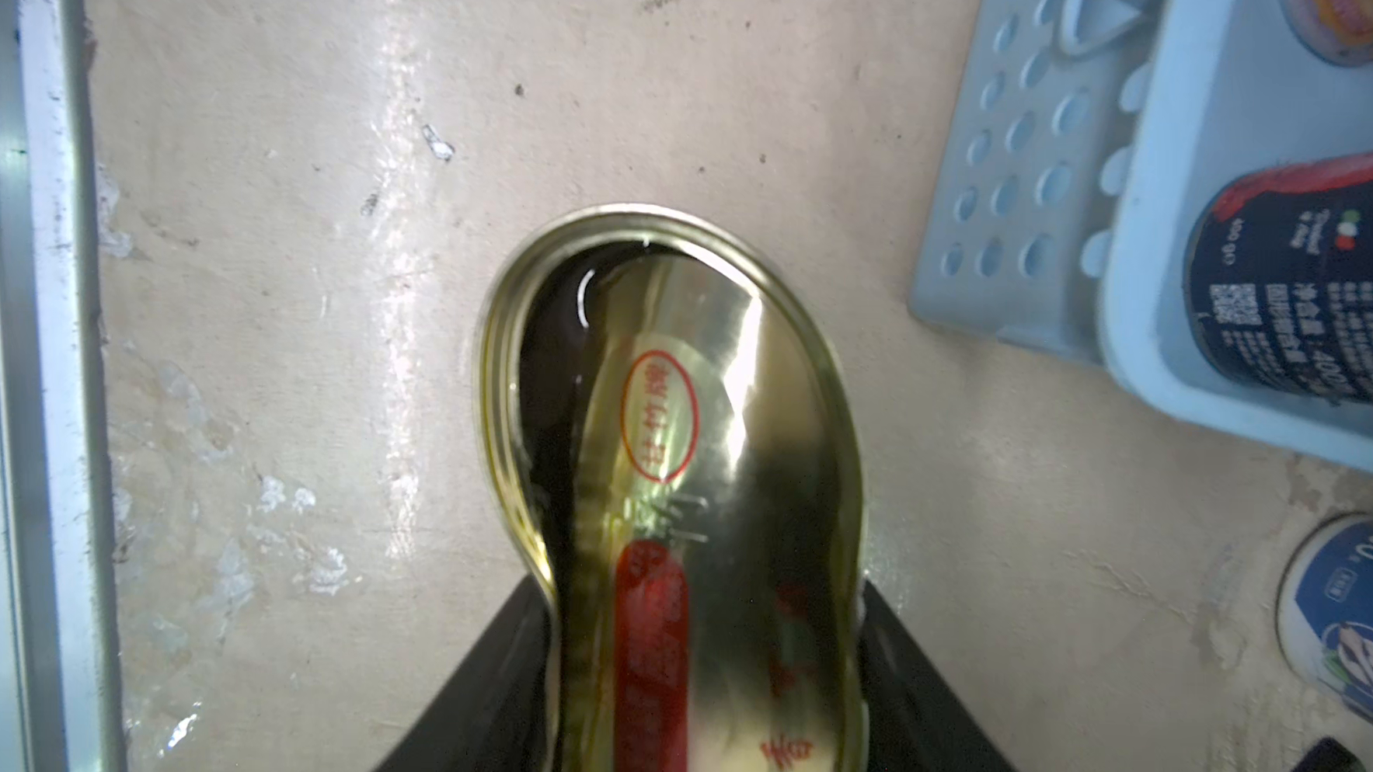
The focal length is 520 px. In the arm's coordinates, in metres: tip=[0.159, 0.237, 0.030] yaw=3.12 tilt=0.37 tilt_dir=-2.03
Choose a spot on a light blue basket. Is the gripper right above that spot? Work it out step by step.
Light blue basket: pixel (1092, 154)
Going straight down, the gripper lands at: (701, 614)
Gap right in the image ≈ 0.095 m
Gap up in the image ≈ 0.082 m
Image right, in the arm's axes = (cos(yaw), sin(yaw)) = (cos(3.12), sin(3.12)) = (-1.000, 0.022)
Image up, in the arm's axes = (-sin(yaw), cos(yaw)) = (-0.022, -1.000)
Move = gap right × image right + gap up × image up = 0.095 × (-1.000, 0.022) + 0.082 × (-0.022, -1.000) = (-0.097, -0.080) m
Goal = tip + move = (0.159, 0.237) + (-0.097, -0.080) = (0.062, 0.157) m
Distance to move = √((-0.097)² + (-0.080)²) = 0.126 m
Lined up (within 0.02 m)? 0.126 ≥ 0.02, so no
